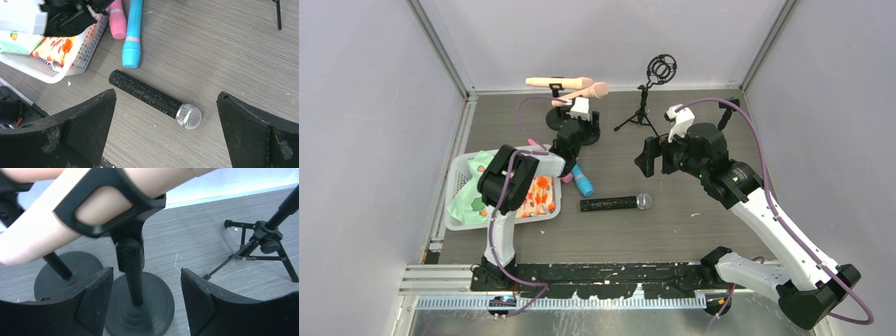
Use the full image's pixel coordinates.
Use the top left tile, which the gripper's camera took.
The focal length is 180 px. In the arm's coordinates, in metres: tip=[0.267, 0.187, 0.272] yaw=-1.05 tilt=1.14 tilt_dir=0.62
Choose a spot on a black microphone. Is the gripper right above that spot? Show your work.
Black microphone: at (149, 96)
Spot straight below the gripper: (189, 108)
Offset right in the picture ≈ -0.087 m
Offset up in the picture ≈ 0.028 m
Picture right, in the arm's axes = (cos(yaw), sin(yaw)) = (cos(-1.05), sin(-1.05)) = (0.498, -0.867)
Picture up, in the arm's axes = (-sin(yaw), cos(yaw)) = (0.867, 0.498)
Move = offset right × picture right + offset up × picture up = -0.087 × (0.498, -0.867) + 0.028 × (0.867, 0.498) = (-0.019, 0.089) m
Goal = tip + move = (0.267, 0.187) + (-0.019, 0.089) = (0.248, 0.276) m
Distance to move = √((-0.019)² + 0.089²) = 0.091 m
Lined up (within 0.02 m)? 0.091 ≥ 0.02, so no
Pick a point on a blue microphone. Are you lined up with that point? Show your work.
Blue microphone: at (132, 27)
Spot straight below the gripper: (189, 108)
Offset right in the picture ≈ -0.131 m
Offset up in the picture ≈ 0.197 m
Picture right, in the arm's axes = (cos(yaw), sin(yaw)) = (cos(-1.05), sin(-1.05)) = (0.498, -0.867)
Picture up, in the arm's axes = (-sin(yaw), cos(yaw)) = (0.867, 0.498)
Move = offset right × picture right + offset up × picture up = -0.131 × (0.498, -0.867) + 0.197 × (0.867, 0.498) = (0.106, 0.212) m
Goal = tip + move = (0.267, 0.187) + (0.106, 0.212) = (0.373, 0.399) m
Distance to move = √(0.106² + 0.212²) = 0.237 m
Lined up (within 0.02 m)? 0.237 ≥ 0.02, so no
